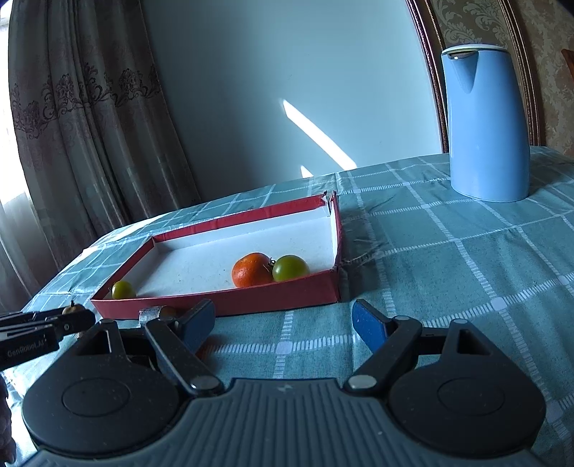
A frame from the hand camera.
Input: Estimate depth: the tall blue kettle at (484, 125).
Output: Around 26.5 cm.
Input: Could you check which is nearer to the camera, pixel (190, 332) or pixel (177, 420)?
Output: Pixel (177, 420), it seems.
Input: Camera distance of pixel (378, 161)?
Output: About 98.8 cm from the camera.
Input: Pixel (378, 161) is how far from the tall blue kettle at (484, 125)?
Output: Close to 74.5 cm.
Input: Do you think pixel (159, 189) or pixel (126, 180) is closer to the camera?
Output: Pixel (126, 180), by the look of it.
Input: What's the depth to pixel (172, 353)?
Output: Close to 6.8 cm.
